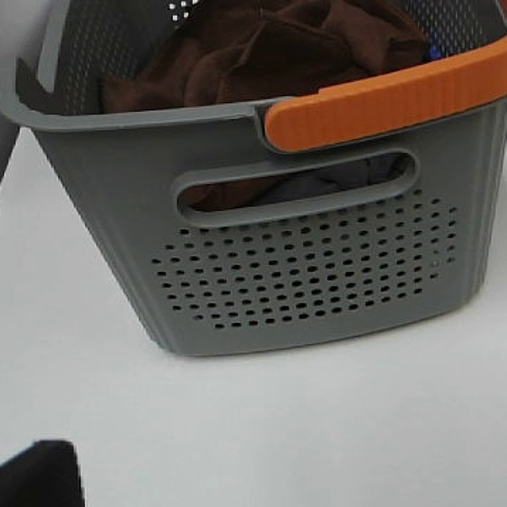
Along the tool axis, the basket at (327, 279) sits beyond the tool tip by 277 mm.
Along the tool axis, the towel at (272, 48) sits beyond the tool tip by 403 mm.
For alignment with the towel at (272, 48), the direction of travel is left.
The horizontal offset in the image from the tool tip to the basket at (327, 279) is 9 mm to the left.
